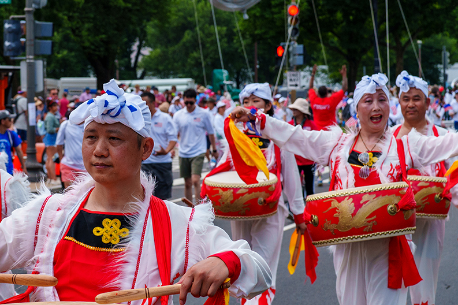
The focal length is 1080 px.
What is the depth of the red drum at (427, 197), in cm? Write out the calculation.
Opposite edges: (428, 175), (428, 218)
True size ≈ 27.2 cm
Size in pixels = 218 - 175 = 43 px
Depth = focal length · true size / size in pixels = 1080 · 27.2 / 43 = 683.2 cm
